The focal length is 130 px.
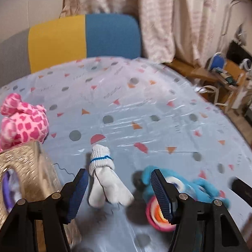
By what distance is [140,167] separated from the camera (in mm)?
261

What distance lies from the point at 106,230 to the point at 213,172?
0.294 m

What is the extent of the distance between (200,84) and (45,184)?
46.02 inches

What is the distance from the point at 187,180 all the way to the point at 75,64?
691 millimetres

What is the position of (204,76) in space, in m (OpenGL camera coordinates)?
(0.596, 0.391, -0.776)

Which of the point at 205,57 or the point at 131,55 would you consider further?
the point at 205,57

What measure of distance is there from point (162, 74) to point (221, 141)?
42.3 cm

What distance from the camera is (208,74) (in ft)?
2.863

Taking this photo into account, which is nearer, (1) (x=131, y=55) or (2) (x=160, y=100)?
(2) (x=160, y=100)

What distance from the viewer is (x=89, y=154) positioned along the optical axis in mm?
265

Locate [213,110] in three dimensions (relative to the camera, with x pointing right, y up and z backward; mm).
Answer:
(401, 83, -471)

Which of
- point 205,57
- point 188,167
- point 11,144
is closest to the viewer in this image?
point 11,144

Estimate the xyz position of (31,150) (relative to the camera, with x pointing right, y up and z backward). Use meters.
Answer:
(-0.137, -0.032, -0.144)

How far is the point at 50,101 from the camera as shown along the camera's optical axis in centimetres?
39.6

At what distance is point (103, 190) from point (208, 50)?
1.570 metres

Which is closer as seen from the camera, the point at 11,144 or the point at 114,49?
the point at 11,144

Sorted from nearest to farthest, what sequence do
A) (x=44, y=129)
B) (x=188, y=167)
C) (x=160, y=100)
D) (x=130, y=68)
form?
(x=44, y=129) < (x=188, y=167) < (x=160, y=100) < (x=130, y=68)

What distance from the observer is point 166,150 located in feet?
0.977

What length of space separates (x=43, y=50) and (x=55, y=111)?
53.3 centimetres

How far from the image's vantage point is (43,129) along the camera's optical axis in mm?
226

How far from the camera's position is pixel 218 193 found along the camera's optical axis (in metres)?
0.178

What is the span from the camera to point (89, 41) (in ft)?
2.045

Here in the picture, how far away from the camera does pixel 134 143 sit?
0.302 meters
